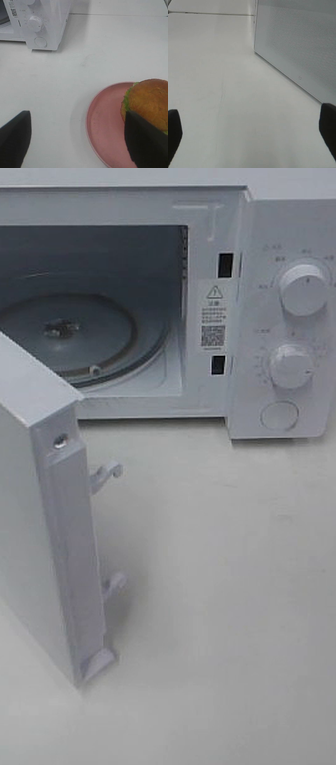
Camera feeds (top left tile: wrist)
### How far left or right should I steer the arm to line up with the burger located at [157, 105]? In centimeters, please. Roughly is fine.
14 right

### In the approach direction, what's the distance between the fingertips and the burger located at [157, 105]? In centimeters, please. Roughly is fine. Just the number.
16

